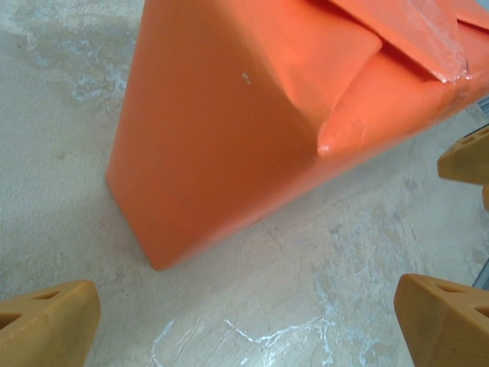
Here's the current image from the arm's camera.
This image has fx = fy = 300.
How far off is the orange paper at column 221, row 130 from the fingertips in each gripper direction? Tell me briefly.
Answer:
The move is 6 millimeters left, 50 millimeters up and 5 millimeters forward.
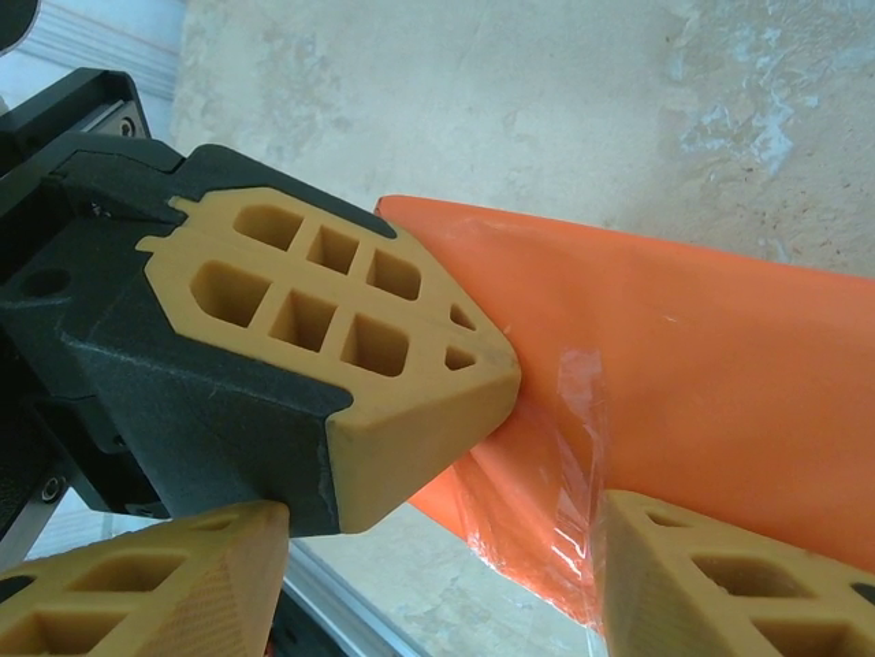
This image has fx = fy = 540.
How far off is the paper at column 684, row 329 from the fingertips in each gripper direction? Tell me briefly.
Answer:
The move is 39 millimeters right, 33 millimeters up and 8 millimeters forward.
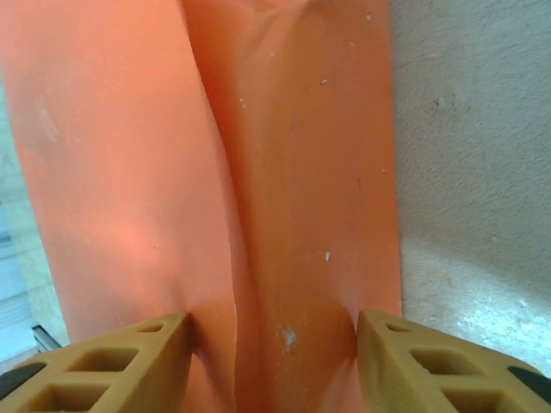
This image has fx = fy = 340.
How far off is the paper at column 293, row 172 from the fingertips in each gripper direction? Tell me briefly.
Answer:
The move is 4 millimeters right, 44 millimeters up and 4 millimeters forward.
